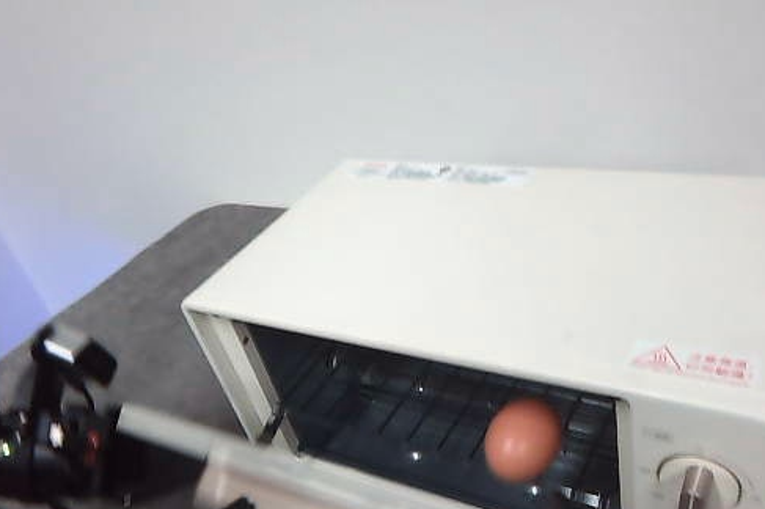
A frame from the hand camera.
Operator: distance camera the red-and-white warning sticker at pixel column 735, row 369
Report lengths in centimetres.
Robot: 31.6 centimetres
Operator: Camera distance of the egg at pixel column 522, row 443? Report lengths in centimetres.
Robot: 41.7 centimetres
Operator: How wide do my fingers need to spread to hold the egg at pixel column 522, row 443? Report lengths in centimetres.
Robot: 4.6 centimetres
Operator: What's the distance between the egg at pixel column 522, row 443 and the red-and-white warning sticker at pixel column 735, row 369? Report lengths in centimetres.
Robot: 13.5 centimetres
